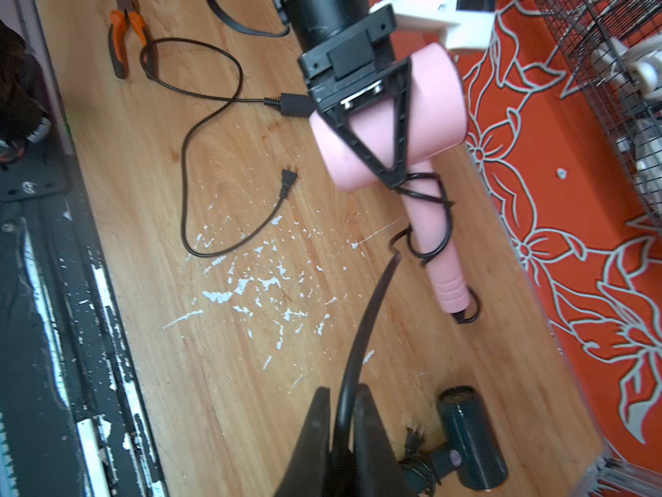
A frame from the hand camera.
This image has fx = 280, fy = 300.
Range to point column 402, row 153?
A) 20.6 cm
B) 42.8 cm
A) 20.6 cm
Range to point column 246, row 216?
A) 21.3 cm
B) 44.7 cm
B) 44.7 cm
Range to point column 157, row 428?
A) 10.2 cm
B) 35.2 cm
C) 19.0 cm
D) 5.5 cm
B) 35.2 cm
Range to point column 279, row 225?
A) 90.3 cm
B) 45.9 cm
B) 45.9 cm
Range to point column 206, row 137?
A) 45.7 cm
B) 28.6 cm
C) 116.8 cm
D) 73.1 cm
A) 45.7 cm
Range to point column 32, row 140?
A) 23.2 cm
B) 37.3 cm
B) 37.3 cm
